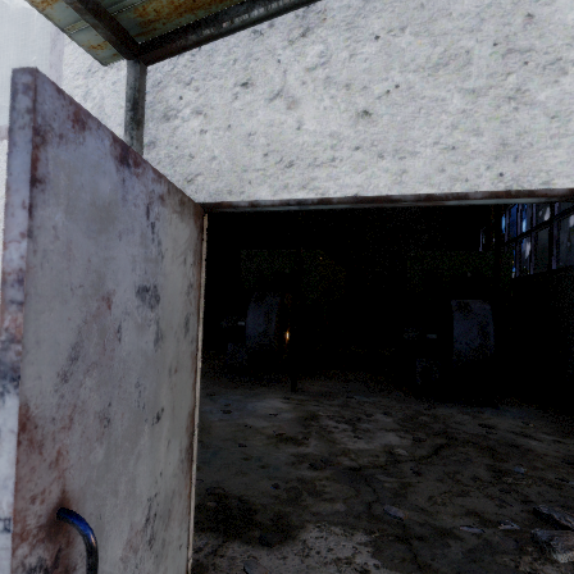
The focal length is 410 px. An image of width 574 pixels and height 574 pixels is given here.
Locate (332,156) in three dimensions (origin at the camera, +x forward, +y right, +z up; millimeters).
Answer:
(1754, 177, 540)

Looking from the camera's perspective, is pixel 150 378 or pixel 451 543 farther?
pixel 451 543

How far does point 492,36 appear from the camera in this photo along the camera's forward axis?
1638mm

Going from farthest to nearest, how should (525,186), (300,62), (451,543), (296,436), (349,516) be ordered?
1. (296,436)
2. (349,516)
3. (451,543)
4. (300,62)
5. (525,186)

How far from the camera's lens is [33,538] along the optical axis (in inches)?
29.3

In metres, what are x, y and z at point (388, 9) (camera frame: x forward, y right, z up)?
(1.73, 0.40, 1.11)

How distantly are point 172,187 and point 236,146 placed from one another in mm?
517

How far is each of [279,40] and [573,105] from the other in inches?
45.4

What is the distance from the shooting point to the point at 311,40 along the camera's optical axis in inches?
70.7

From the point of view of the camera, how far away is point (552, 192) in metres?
1.57

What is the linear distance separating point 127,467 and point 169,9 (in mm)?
1796

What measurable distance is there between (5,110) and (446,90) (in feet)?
44.9

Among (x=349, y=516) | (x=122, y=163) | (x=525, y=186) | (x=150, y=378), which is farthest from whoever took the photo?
(x=349, y=516)

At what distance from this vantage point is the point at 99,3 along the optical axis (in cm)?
158

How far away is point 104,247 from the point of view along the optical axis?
0.98m

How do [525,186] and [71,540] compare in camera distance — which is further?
[525,186]

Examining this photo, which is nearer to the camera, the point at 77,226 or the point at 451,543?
the point at 77,226

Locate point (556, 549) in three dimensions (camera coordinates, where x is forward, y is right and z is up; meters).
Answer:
(3.15, 1.91, -1.89)

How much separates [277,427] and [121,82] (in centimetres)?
477

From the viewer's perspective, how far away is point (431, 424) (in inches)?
252

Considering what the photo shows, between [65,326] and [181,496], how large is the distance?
119 cm

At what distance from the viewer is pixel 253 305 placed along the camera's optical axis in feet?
29.2

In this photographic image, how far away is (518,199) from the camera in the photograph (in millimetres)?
1610
